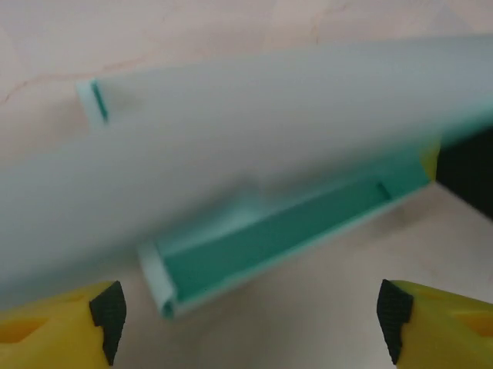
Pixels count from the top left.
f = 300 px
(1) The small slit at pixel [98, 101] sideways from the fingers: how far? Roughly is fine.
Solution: 9 centimetres to the left to line up with the small slit at pixel [98, 101].
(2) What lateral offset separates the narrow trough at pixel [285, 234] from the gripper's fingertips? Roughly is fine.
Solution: Around 2 centimetres to the right.
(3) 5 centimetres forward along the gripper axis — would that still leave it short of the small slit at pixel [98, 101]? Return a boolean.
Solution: True
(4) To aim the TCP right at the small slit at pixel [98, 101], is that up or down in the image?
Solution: Shift up.
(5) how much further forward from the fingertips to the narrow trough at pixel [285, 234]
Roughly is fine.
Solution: It's 6 centimetres.
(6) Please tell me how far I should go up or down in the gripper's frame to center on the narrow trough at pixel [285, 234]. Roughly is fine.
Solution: The TCP, moving up or down in the tool frame to center on the narrow trough at pixel [285, 234], needs to go 2 centimetres down.
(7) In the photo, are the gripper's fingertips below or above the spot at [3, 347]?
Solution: The gripper's fingertips appear above the spot at [3, 347] in the photo.
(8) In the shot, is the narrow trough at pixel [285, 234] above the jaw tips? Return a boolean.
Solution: True.
